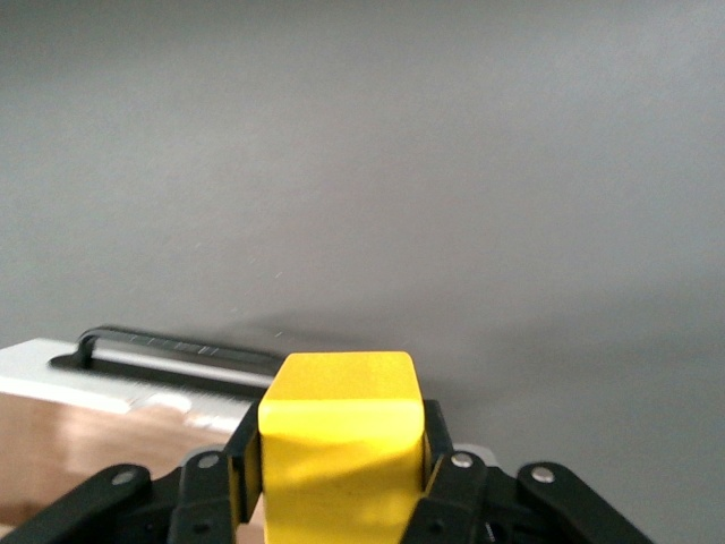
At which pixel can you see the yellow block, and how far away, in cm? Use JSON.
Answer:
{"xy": [339, 414], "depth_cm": 13.5}

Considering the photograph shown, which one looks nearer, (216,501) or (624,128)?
(216,501)

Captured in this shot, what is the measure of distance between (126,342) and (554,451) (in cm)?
43.1

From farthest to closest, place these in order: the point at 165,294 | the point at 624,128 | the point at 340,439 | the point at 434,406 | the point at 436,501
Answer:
the point at 165,294
the point at 624,128
the point at 434,406
the point at 340,439
the point at 436,501

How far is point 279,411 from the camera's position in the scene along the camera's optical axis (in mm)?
136

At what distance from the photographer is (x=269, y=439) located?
0.136m

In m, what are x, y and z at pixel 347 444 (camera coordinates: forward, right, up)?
(0.135, -0.006, -0.053)

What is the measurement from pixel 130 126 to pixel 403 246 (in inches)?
12.16

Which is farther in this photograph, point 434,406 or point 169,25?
point 169,25

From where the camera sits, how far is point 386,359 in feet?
0.576

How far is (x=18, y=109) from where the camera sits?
0.458 meters

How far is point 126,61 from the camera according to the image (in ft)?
1.452

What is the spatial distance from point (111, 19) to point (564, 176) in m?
0.479

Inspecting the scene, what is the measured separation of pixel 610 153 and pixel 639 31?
11.2cm

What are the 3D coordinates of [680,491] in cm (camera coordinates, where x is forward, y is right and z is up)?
(45.9, 33.2, -23.0)

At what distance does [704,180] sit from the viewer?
0.416 meters

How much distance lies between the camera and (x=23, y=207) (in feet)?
1.549

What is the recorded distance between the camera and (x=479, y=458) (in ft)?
0.378
